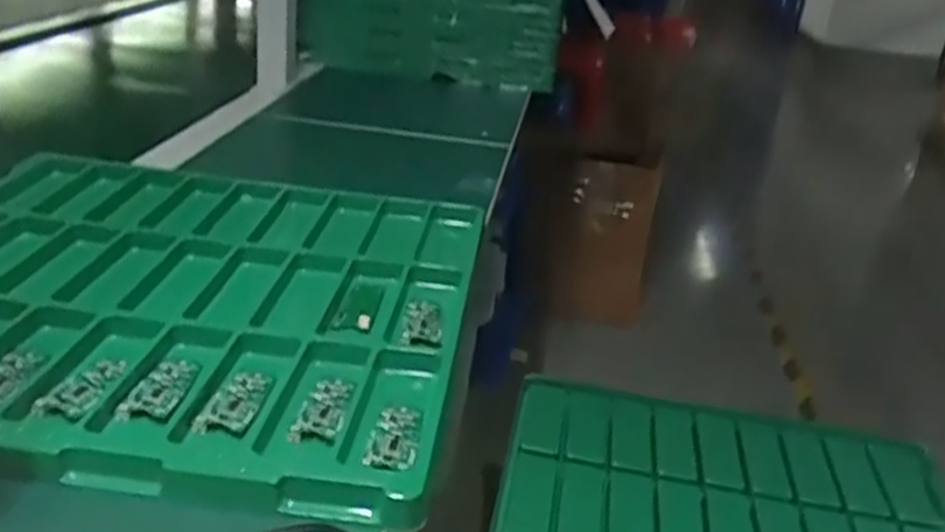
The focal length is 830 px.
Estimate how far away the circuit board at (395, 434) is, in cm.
43.3
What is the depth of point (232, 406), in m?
0.454
